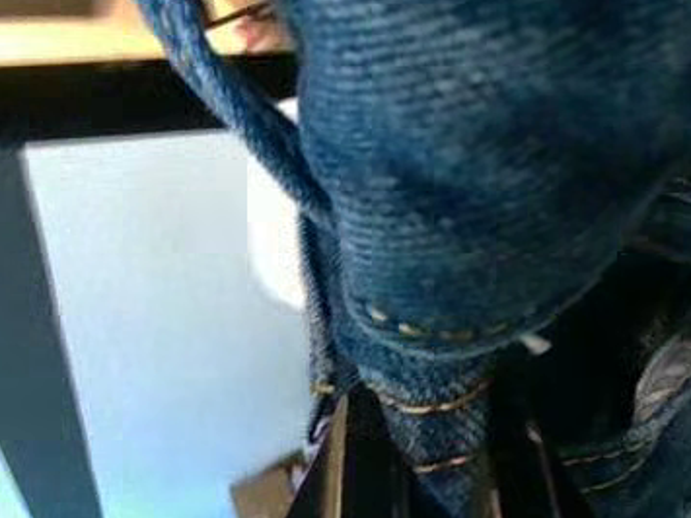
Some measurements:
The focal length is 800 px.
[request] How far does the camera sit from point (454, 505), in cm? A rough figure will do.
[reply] Around 8 cm.
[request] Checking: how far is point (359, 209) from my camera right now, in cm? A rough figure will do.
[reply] Around 6 cm.
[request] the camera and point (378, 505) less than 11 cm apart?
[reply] Yes.
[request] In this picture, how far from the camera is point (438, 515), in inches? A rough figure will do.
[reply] Around 3 in.
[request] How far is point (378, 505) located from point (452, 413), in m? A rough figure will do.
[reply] Around 0.01 m.
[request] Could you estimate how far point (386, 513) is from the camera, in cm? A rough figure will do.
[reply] Around 7 cm.
